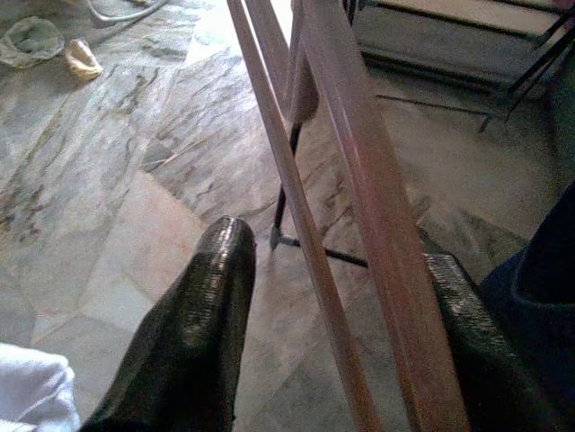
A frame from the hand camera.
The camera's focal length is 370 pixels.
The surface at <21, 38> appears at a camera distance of one hundred sixteen centimetres.
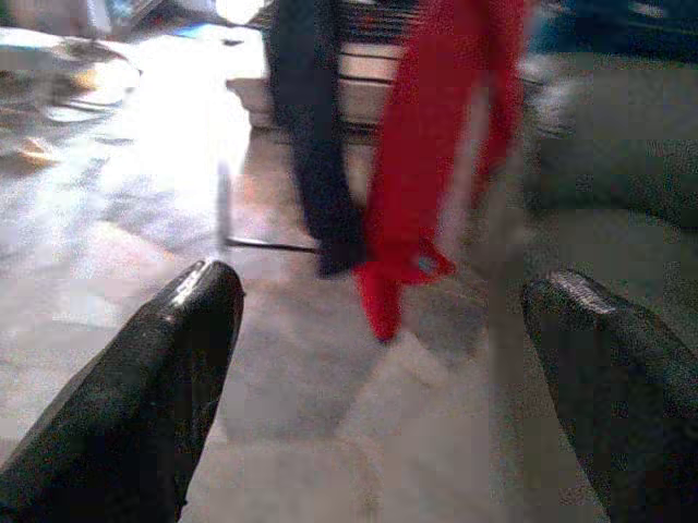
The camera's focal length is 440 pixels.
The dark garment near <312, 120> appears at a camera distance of thirty-eight centimetres.
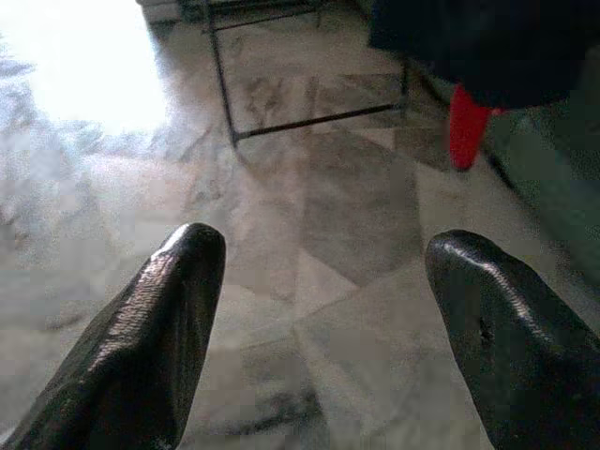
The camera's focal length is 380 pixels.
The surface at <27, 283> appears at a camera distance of eighty centimetres.
